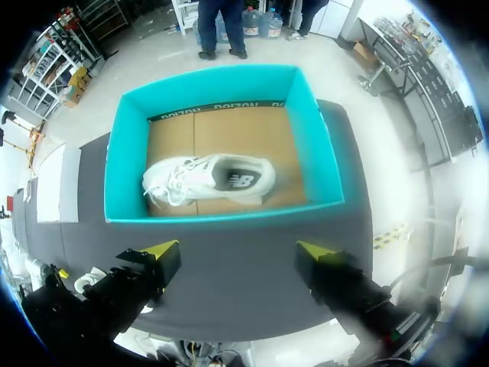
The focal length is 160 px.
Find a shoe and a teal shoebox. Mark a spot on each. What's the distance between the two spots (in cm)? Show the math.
Shoe: pixel (177, 181), depth: about 27.9 cm
Teal shoebox: pixel (225, 87), depth: about 31.8 cm
Offset across the image: about 22.9 cm
Depth offset = 31.8 - 27.9 = 3.9 cm
Straight-line distance = sqrt(offset across the image^2 + depth offset^2) = sqrt(22.9^2 + 3.9^2) = 23.2 cm
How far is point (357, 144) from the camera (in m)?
0.41
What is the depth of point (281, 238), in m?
0.35
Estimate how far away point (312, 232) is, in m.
0.35
